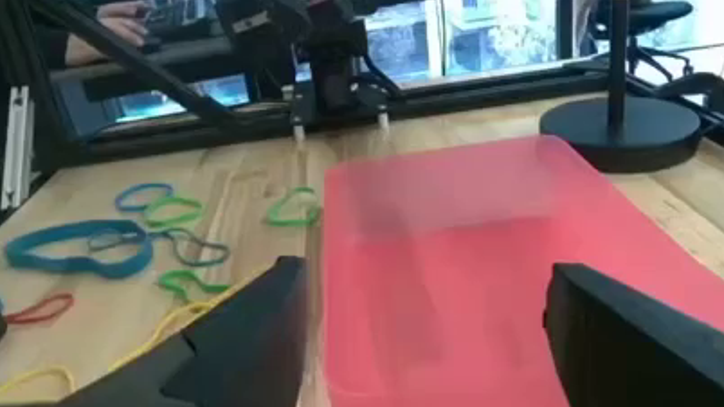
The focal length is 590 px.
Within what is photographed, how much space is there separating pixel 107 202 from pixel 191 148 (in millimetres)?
164

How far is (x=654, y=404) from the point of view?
0.071 metres

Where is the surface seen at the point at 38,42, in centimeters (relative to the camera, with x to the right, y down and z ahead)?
(-38.4, -19.2, 69.4)

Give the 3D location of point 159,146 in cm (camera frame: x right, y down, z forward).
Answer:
(-25.3, -7.2, 73.7)

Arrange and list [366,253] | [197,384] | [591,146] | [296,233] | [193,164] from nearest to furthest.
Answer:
[197,384]
[366,253]
[296,233]
[591,146]
[193,164]

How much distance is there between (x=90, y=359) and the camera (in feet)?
1.213

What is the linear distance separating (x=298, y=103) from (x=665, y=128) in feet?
1.420

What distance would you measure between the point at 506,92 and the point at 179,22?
27.56 inches

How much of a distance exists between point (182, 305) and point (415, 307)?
0.529 ft

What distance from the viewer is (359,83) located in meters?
0.753

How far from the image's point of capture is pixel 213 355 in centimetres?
7.0

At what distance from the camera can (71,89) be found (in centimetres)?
78.0

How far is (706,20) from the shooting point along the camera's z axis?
3.207 m

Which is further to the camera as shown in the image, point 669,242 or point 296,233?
point 296,233

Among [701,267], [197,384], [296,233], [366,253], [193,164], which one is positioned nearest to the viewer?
[197,384]

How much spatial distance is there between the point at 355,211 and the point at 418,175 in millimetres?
58

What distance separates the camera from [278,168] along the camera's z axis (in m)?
0.625

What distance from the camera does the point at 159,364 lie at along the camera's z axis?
2.66 inches

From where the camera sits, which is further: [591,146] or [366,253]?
[591,146]

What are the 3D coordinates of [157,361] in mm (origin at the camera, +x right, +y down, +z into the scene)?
(-23, 18, 69)

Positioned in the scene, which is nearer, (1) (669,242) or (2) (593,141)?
(1) (669,242)

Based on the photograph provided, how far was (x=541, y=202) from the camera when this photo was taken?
0.472 metres

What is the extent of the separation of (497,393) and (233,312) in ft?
0.585
